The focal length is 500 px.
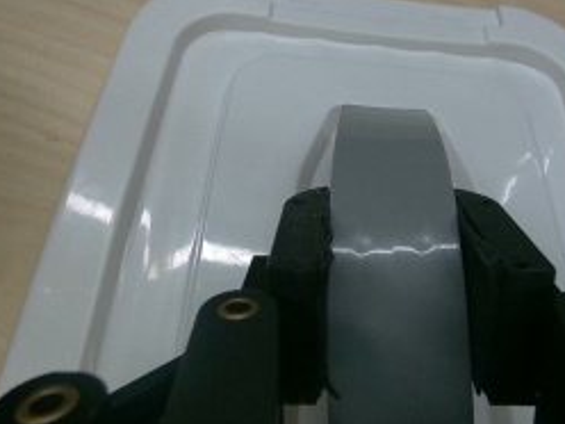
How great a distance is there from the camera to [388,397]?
3.28 inches

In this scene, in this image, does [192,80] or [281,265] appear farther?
[192,80]

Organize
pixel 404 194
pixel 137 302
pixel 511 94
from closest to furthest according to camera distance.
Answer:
pixel 404 194
pixel 137 302
pixel 511 94

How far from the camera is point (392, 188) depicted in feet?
0.330

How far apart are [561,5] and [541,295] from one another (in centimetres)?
20.0

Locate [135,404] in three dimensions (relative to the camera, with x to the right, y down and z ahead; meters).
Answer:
(-0.018, 0.024, 0.066)

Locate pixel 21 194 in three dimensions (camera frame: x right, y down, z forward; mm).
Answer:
(-86, -6, 175)

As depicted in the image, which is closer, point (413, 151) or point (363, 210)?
point (363, 210)

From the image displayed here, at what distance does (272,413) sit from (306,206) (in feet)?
0.165

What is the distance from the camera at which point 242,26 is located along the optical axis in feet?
0.667

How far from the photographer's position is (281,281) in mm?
76

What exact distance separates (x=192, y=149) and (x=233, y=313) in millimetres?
118

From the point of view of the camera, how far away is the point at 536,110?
19.0 cm

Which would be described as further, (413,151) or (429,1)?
(429,1)

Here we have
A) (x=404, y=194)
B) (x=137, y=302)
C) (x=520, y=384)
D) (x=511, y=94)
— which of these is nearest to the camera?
(x=520, y=384)

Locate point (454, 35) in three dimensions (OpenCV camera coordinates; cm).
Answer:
(7.2, -7.4, 19.8)

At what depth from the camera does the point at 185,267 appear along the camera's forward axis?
0.166 metres

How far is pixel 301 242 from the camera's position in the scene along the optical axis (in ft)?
0.271

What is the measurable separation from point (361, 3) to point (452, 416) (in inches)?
6.94

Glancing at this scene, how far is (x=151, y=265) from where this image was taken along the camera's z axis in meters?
0.166

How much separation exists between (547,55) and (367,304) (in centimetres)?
16.7

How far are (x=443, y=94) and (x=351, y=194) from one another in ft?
0.375

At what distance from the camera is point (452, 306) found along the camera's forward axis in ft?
0.276
